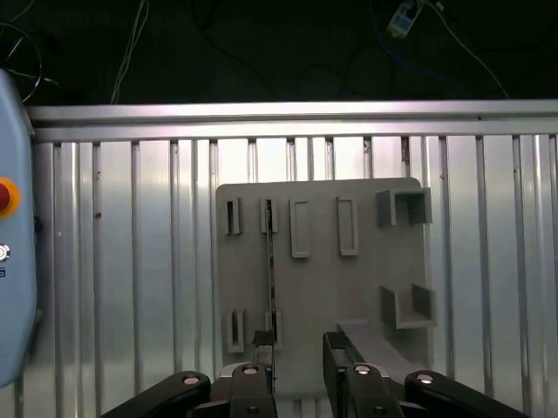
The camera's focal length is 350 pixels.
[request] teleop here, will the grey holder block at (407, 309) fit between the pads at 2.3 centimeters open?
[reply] nope
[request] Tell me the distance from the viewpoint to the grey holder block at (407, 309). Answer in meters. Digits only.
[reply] 0.340
